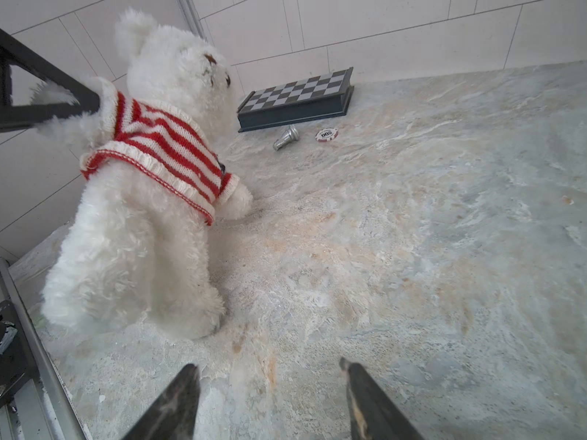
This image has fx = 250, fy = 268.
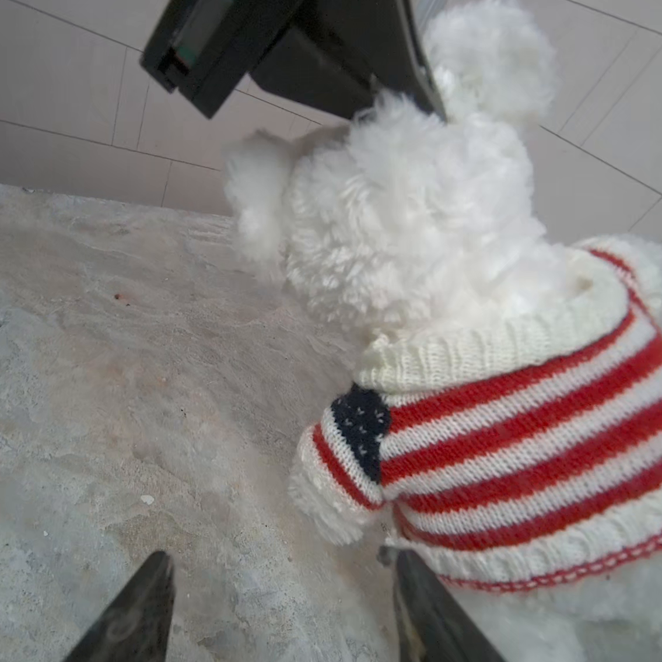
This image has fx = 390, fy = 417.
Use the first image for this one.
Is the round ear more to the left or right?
left
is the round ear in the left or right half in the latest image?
right
